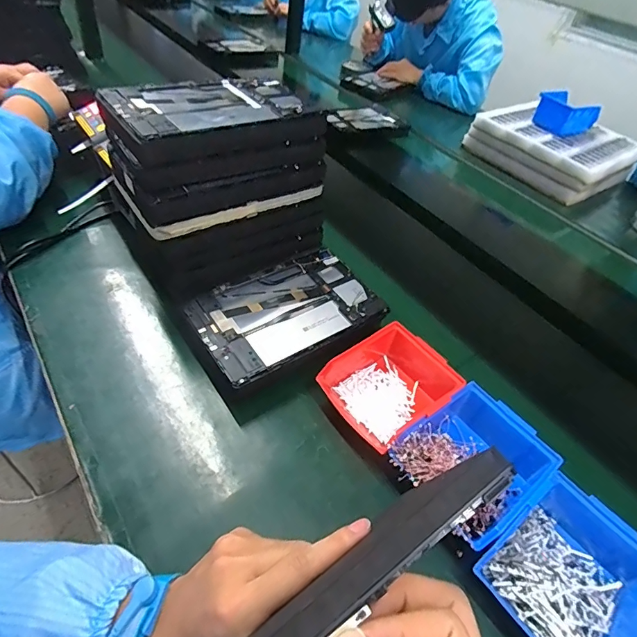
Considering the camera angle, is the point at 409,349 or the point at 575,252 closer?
the point at 409,349

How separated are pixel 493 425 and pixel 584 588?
16.9 centimetres

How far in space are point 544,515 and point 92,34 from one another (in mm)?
1476

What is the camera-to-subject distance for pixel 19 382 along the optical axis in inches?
27.34

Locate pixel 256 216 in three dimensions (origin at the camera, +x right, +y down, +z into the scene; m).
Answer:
(-0.084, -0.137, 0.552)

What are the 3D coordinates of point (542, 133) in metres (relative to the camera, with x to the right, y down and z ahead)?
(0.564, -0.466, 1.034)

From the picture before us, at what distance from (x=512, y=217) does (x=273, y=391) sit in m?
0.918

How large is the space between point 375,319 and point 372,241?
0.506 meters

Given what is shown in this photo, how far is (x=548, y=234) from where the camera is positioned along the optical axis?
1.076 meters

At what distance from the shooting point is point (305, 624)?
0.164 m

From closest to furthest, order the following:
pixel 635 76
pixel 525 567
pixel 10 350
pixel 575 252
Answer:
1. pixel 525 567
2. pixel 10 350
3. pixel 575 252
4. pixel 635 76

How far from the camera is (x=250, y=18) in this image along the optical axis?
181.6 centimetres

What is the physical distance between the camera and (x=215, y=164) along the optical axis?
1.568ft

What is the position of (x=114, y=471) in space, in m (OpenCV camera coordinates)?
(-0.214, 0.161, 0.432)

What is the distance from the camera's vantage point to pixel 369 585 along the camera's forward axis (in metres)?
0.170

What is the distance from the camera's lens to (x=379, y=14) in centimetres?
121.8

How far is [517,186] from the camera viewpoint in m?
1.056

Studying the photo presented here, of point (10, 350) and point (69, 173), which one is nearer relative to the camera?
point (10, 350)

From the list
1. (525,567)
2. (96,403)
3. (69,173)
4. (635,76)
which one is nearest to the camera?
(525,567)

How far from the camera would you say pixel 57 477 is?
1092 mm

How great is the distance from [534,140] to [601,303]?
487 mm

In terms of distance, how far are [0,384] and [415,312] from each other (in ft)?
2.272

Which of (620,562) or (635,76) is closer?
(620,562)
